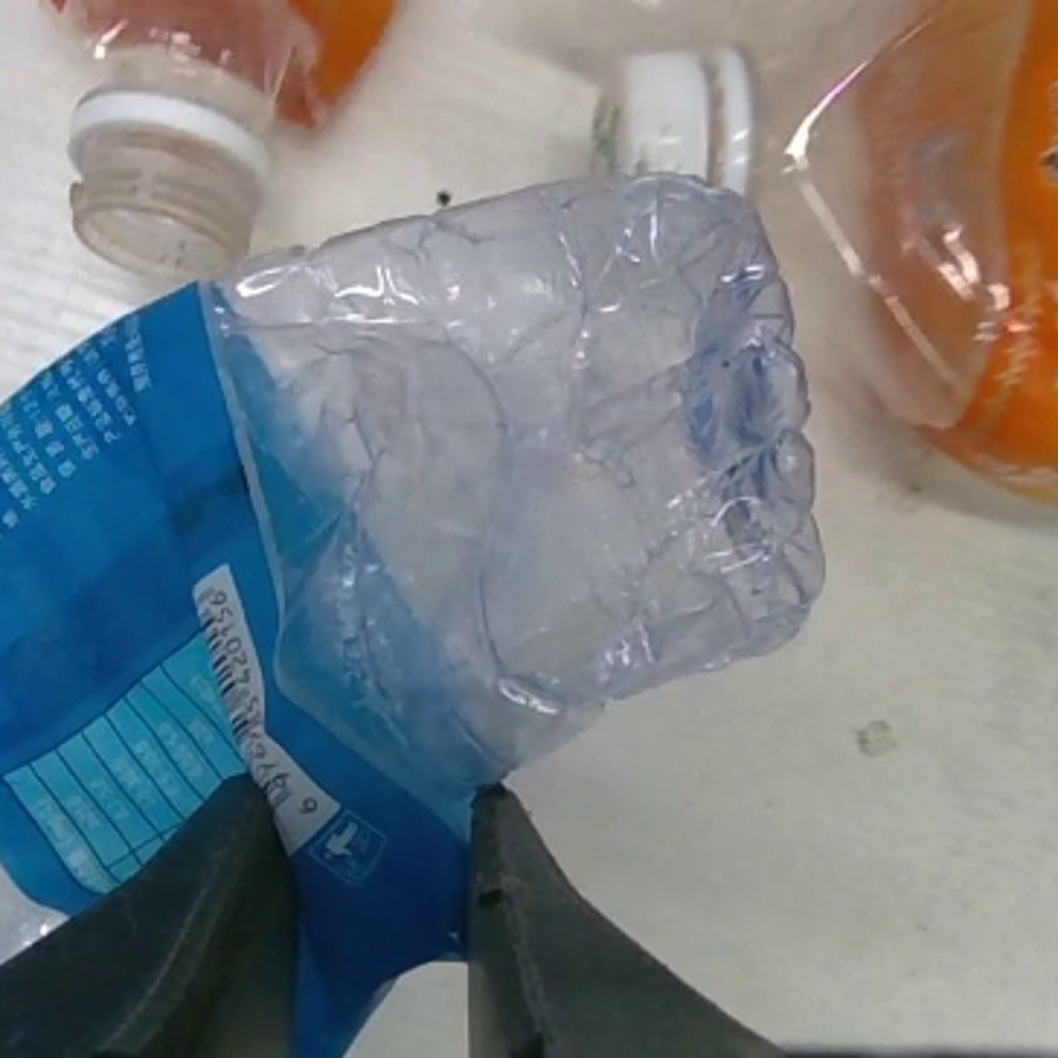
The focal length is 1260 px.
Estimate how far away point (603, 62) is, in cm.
22.5
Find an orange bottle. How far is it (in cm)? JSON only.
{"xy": [233, 39], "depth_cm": 17.7}
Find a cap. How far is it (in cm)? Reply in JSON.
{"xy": [678, 91], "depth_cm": 18.1}
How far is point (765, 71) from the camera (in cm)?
18.6
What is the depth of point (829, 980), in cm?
24.4
